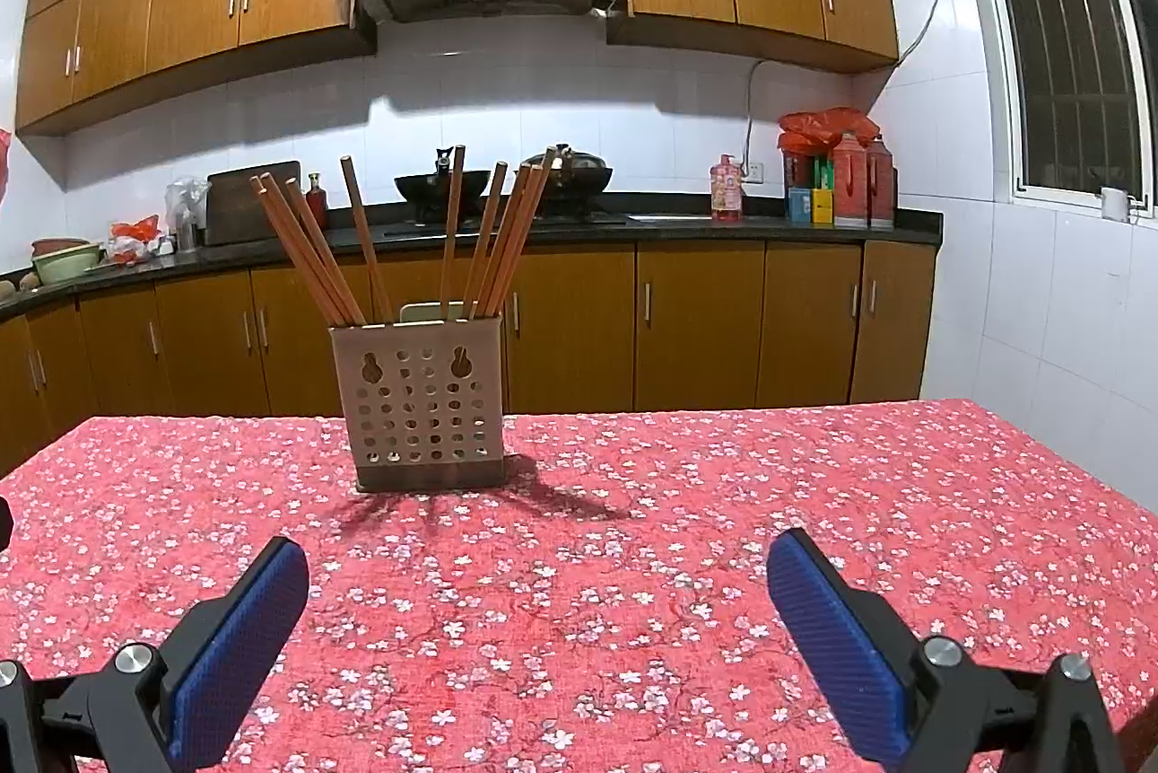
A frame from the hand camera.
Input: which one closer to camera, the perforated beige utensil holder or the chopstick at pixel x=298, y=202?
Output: chopstick
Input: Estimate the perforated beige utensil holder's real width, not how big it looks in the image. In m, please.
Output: 0.126
